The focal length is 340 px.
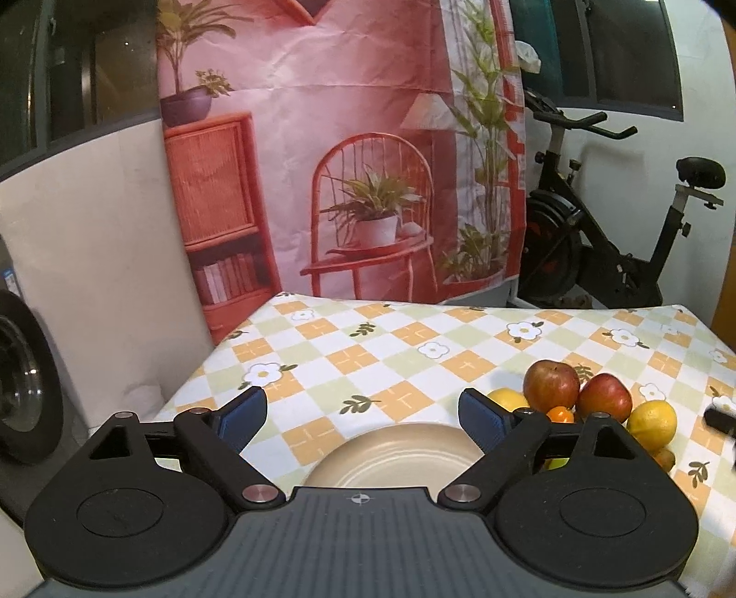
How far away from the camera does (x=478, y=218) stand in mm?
1171

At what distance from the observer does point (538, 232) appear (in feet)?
4.336

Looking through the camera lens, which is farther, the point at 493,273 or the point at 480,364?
the point at 493,273

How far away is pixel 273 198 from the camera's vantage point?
2.626 feet

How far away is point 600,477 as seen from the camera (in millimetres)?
55

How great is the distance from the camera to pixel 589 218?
1106 millimetres

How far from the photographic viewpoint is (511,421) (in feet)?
0.331

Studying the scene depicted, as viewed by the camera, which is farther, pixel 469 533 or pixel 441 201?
pixel 441 201

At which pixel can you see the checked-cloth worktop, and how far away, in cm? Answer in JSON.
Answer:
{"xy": [414, 340], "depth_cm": 50.2}

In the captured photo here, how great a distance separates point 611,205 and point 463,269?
81.6 cm

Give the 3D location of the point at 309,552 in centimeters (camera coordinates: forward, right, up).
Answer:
(4.5, -0.8, -3.9)

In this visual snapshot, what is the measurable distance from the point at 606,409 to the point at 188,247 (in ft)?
2.751

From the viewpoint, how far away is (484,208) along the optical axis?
1.168 m

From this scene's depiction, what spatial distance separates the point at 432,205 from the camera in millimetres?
1052

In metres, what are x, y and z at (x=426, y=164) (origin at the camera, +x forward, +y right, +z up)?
(0.984, 0.200, 0.451)

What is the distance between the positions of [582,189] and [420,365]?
1451 mm

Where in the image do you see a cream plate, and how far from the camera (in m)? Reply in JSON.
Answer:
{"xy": [400, 453], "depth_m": 0.307}

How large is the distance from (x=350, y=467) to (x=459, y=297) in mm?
1055

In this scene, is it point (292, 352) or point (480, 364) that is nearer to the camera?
point (480, 364)
